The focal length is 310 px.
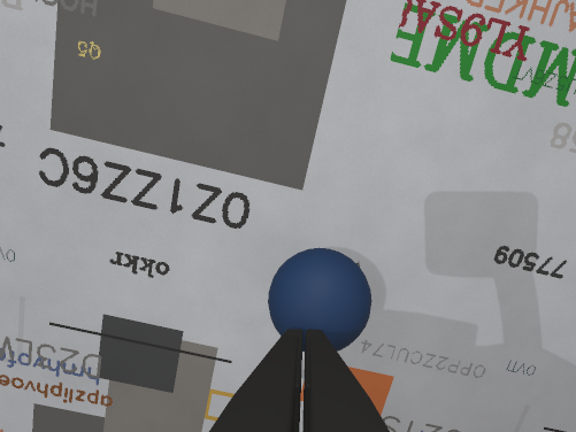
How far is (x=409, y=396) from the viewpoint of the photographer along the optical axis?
0.158 m

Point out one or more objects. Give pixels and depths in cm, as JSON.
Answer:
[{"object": "ball", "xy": [321, 297], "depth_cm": 10.9}]

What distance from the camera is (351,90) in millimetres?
134

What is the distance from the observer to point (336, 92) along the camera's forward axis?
0.135m

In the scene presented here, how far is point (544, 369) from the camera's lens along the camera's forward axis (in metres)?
0.149

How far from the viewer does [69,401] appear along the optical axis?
176mm

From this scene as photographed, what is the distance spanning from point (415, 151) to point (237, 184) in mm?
81

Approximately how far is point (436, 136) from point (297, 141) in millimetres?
61

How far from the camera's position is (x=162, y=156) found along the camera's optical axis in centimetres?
14.7

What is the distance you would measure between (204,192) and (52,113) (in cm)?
7.2

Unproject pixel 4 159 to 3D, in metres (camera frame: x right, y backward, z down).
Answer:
(-0.126, -0.153, -0.025)

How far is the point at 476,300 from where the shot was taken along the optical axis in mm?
146

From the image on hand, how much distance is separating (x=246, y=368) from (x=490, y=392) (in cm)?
12.9

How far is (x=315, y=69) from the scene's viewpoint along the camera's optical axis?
13.4 cm

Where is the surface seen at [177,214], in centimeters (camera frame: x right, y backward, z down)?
(-5.1, -15.1, -0.1)
